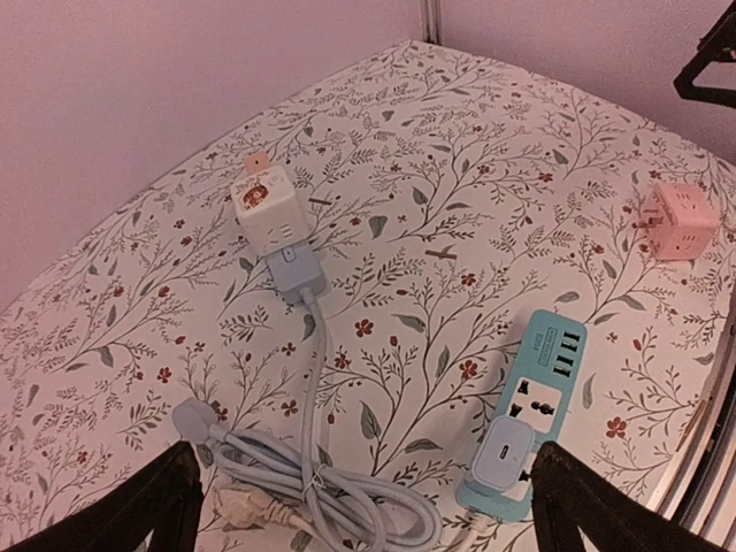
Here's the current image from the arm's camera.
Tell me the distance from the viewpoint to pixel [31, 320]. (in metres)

0.411 metres.

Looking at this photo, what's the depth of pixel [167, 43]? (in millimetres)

441 millimetres.

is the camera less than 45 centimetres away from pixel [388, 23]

No.

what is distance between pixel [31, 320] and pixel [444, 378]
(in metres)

0.544 metres.

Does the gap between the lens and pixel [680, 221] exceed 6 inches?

Yes.

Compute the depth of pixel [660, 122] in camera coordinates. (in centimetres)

50.3 centimetres.

